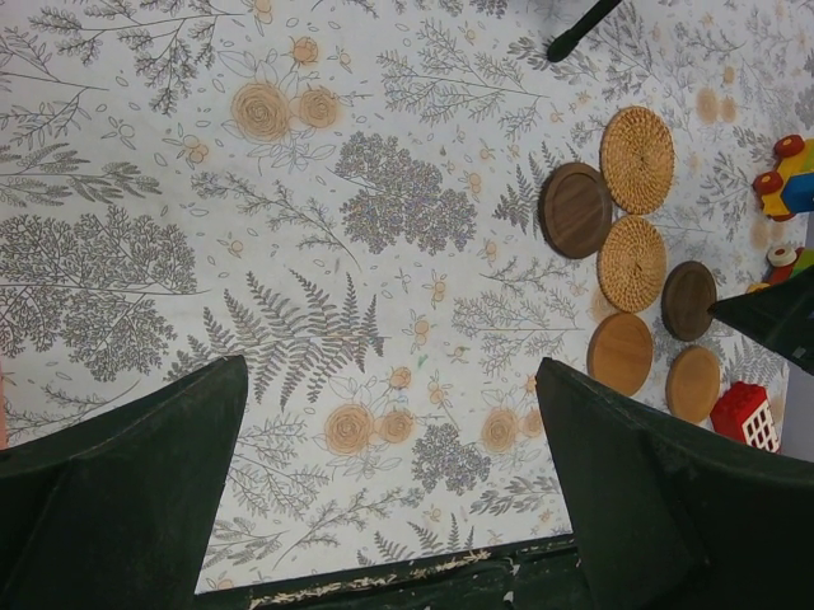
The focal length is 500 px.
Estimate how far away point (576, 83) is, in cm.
46.3
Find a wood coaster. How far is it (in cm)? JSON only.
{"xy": [575, 203], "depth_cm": 46.4}
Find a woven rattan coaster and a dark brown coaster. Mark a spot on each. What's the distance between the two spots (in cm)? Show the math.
Woven rattan coaster: pixel (637, 142), depth ≈ 49.8 cm
Dark brown coaster: pixel (691, 291), depth ≈ 54.9 cm
Offset across the image ≈ 17.0 cm
Depth offset = 54.9 - 49.8 = 5.1 cm
Total distance = √(offset across the image² + depth offset²) = √(17.0² + 5.1²) = 17.7 cm
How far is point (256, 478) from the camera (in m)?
0.355
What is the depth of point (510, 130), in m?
0.432
